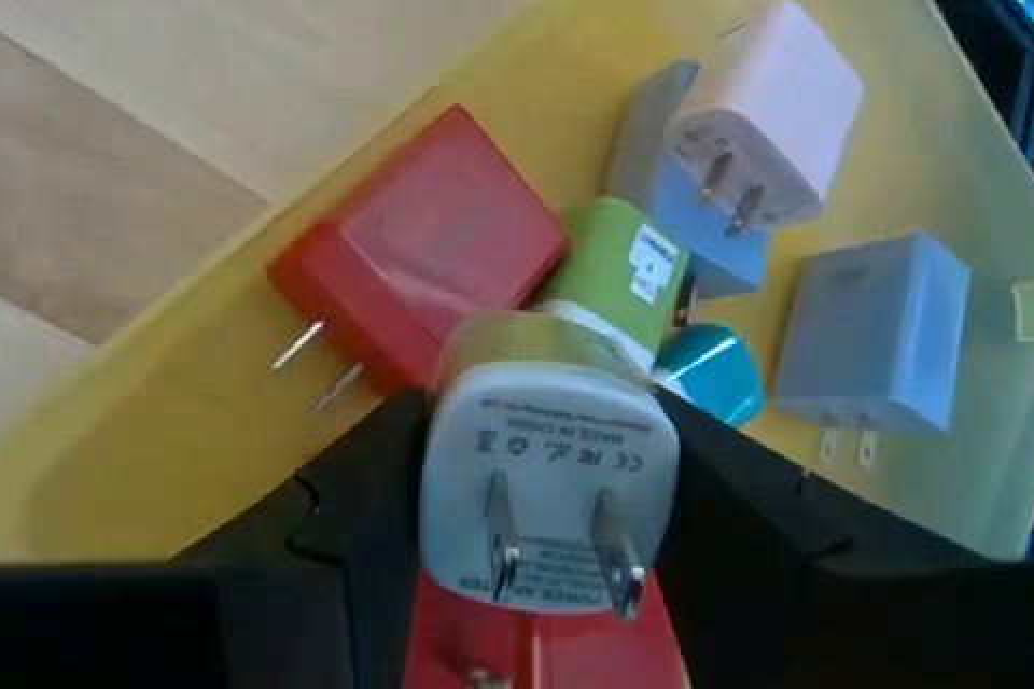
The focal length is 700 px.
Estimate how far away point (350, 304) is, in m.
0.144
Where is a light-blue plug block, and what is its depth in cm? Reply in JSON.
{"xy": [873, 336], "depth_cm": 21.1}
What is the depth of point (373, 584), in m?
0.070
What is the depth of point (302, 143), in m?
0.174
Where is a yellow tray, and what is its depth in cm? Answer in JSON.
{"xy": [145, 453], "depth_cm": 14.9}
